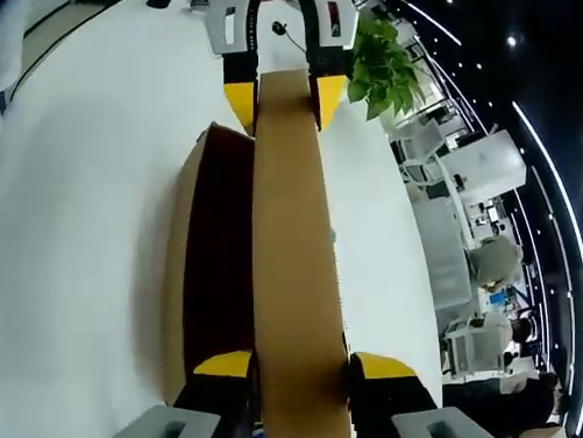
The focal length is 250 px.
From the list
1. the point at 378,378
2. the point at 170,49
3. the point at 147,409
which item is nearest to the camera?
the point at 378,378

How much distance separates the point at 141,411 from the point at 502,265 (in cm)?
257.2

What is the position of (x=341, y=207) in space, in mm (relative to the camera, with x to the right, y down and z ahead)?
(111, -25, 538)

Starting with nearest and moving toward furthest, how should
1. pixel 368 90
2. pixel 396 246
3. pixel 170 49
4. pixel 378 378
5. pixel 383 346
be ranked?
pixel 378 378, pixel 170 49, pixel 383 346, pixel 368 90, pixel 396 246

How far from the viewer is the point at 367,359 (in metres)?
0.089

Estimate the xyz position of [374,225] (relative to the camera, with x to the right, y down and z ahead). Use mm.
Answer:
(217, 14, 622)

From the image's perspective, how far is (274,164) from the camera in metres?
0.145

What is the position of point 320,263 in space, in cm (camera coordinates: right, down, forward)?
(1.4, 2.1, 11.6)

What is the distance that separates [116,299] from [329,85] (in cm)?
27.1

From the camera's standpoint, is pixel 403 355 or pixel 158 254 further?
pixel 403 355

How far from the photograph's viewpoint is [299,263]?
11.7cm

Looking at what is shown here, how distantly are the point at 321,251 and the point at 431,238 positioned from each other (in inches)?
38.32

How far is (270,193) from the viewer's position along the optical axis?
13.5cm

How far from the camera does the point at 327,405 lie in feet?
0.277

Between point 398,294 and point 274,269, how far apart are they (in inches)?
23.15

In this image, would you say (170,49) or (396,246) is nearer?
(170,49)

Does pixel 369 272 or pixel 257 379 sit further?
pixel 369 272

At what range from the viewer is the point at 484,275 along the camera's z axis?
1.732 metres

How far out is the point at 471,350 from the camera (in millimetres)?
1468

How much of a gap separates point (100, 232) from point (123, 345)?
4.76 inches

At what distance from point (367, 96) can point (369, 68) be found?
84 mm

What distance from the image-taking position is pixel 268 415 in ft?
0.274

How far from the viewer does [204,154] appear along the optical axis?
22.6 centimetres
